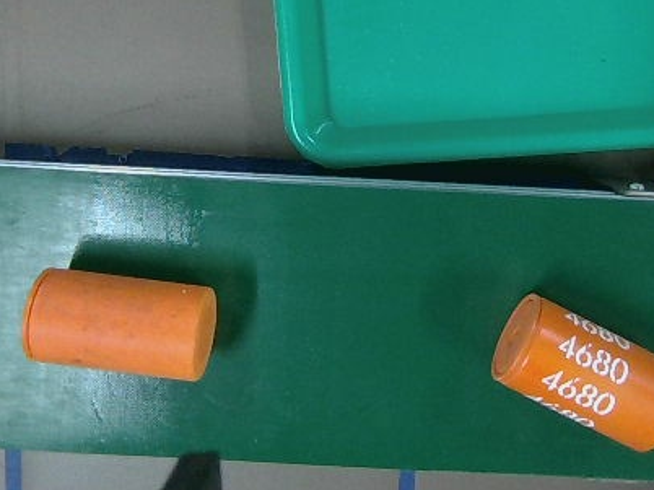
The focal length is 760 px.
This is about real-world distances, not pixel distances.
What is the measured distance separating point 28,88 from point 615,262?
0.344 meters

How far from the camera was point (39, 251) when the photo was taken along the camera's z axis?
0.399m

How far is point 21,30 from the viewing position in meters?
0.444

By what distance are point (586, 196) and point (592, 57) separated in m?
0.097

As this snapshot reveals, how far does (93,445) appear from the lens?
0.419 metres

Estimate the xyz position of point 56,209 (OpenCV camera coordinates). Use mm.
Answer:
(-136, -19, 394)

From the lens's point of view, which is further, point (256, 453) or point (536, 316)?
point (256, 453)

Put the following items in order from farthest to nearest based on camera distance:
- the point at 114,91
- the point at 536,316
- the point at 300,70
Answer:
the point at 114,91 → the point at 300,70 → the point at 536,316

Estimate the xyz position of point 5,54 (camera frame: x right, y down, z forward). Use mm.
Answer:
(-186, -111, 448)

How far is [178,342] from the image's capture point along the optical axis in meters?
0.373

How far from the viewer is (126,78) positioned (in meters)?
0.445

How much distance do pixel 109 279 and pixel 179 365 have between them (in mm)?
56

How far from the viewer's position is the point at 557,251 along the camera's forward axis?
37.7 cm

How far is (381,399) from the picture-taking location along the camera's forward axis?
40.0 centimetres

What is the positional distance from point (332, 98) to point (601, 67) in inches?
6.09

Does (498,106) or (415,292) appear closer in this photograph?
(415,292)

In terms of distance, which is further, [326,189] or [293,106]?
[293,106]

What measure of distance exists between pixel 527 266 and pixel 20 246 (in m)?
0.258

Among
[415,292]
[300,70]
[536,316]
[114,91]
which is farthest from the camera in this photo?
[114,91]

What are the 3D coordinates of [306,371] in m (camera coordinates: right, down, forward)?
(-0.010, 0.066, 0.401)

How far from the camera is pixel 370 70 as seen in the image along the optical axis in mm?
426

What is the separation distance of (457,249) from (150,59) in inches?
8.26

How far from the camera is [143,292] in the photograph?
0.379 metres
